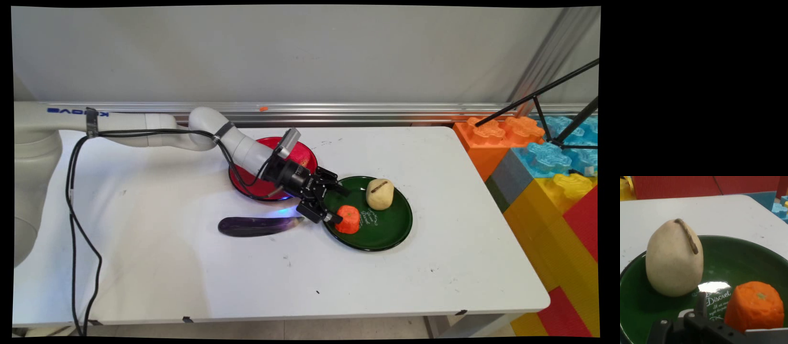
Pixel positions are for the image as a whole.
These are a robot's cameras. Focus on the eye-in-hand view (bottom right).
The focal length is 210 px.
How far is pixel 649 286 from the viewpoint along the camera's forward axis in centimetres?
26.5

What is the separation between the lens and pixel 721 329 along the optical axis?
112mm

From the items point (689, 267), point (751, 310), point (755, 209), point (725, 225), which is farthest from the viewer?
point (755, 209)

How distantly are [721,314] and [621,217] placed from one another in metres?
0.302

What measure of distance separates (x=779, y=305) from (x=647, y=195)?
2.185 feet

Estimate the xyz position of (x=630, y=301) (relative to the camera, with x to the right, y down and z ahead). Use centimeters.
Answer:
(-7.9, 4.5, 23.3)

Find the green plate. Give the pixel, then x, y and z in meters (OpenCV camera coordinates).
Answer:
(747,255), at (0.065, -0.008, 0.315)

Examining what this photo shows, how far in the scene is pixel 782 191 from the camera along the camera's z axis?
217.1 cm

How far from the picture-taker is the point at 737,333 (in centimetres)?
10.7

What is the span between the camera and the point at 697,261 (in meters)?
0.233

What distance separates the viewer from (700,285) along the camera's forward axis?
283 mm

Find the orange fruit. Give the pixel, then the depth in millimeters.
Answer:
(754,305), 192 millimeters

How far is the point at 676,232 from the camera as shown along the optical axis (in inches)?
8.86

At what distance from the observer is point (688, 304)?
0.838 feet

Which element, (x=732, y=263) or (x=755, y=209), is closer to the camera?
(x=732, y=263)

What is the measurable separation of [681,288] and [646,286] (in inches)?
1.97

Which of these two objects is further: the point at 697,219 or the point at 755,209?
the point at 755,209

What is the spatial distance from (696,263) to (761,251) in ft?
0.391

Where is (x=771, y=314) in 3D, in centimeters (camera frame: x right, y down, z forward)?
(6.0, 4.8, 18.7)
